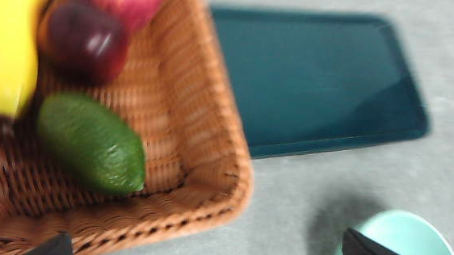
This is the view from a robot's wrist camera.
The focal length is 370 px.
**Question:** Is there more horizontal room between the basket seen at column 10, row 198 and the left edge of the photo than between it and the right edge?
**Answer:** No.

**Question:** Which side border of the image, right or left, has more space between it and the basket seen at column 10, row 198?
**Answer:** Right.

